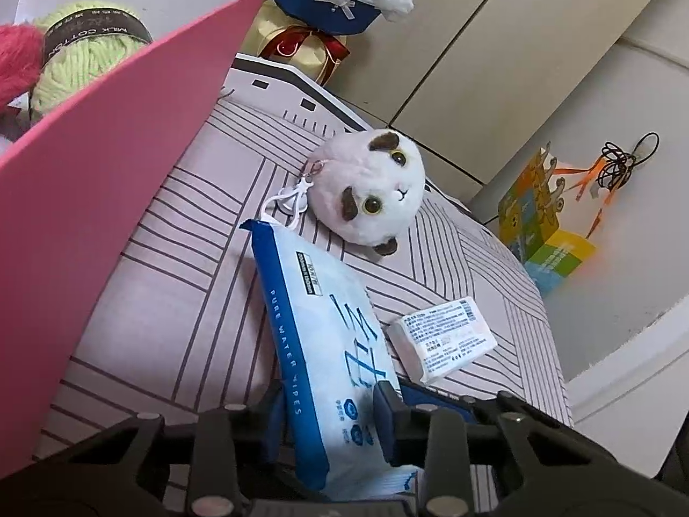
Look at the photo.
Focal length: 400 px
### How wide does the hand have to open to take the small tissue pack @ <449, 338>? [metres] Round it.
approximately 0.04 m

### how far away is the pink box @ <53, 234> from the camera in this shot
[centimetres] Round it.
approximately 7 cm

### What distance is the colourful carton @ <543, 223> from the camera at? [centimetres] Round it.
approximately 65 cm

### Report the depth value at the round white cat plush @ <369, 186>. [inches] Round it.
approximately 9 in

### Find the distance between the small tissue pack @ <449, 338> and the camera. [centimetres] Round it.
approximately 23 cm

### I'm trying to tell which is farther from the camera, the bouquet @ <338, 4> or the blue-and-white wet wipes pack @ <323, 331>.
the bouquet

